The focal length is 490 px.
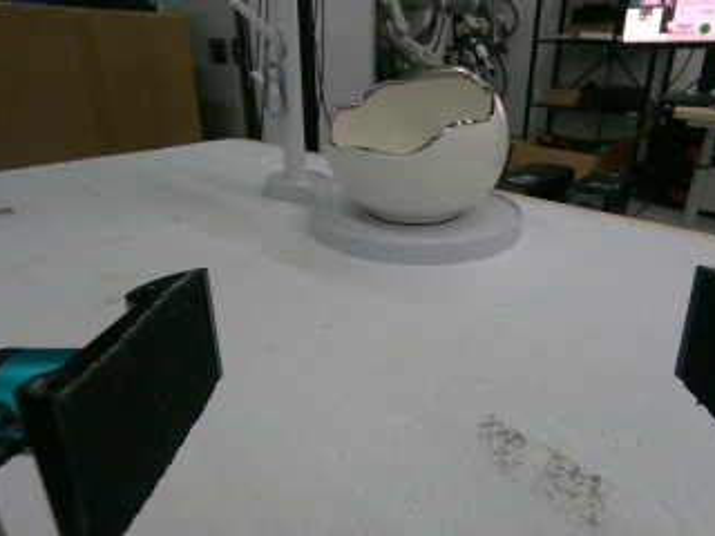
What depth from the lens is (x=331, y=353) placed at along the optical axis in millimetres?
230

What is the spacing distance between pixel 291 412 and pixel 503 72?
258.7 centimetres

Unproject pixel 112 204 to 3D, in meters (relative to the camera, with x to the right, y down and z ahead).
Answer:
(-0.219, -0.057, 0.453)

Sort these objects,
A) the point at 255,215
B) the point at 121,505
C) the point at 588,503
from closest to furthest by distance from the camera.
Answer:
the point at 121,505
the point at 588,503
the point at 255,215

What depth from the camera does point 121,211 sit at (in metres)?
0.435

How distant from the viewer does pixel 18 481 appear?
169 mm

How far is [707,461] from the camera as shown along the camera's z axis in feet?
0.525

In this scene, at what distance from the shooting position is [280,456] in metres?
0.173

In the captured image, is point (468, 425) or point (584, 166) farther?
point (584, 166)

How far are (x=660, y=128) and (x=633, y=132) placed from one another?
0.144 meters

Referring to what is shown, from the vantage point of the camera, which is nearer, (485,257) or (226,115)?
(485,257)

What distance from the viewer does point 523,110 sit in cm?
241.5

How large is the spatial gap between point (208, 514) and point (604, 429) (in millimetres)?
142

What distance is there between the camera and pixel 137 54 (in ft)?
4.949

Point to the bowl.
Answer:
(421,139)

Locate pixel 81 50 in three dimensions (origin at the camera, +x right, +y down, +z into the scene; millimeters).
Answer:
(-749, -595, 1377)

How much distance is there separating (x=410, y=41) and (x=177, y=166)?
5.983 ft

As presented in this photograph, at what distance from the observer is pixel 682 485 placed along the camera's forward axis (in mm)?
152
